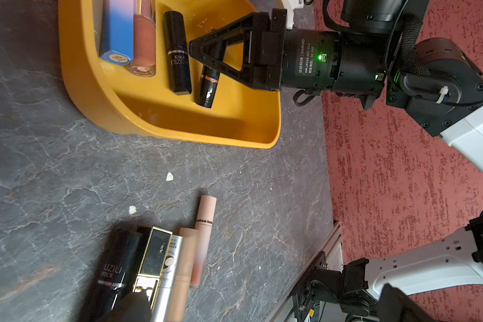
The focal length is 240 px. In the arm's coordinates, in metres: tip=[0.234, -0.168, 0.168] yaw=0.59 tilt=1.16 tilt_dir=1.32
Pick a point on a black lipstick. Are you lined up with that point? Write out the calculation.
Black lipstick: pixel (208, 86)
Where the gripper would land if lowered vertically: (70, 262)
Error right in the image: about 0.103 m
Error up in the image: about 0.170 m
Image right, in the arm's axes = (cos(yaw), sin(yaw)) = (cos(0.59), sin(0.59)) = (0.831, 0.556)
Image up, in the arm's axes = (-sin(yaw), cos(yaw)) = (-0.556, 0.831)
Move = error right * image right + error up * image up = 0.103 * (0.831, 0.556) + 0.170 * (-0.556, 0.831) = (-0.009, 0.199) m
Goal = tip + move = (0.234, -0.168) + (-0.009, 0.199) = (0.225, 0.031) m
Length of the move = sqrt((-0.009)^2 + 0.199^2) = 0.199 m
Lined up (within 0.02 m)? 0.199 >= 0.02, so no
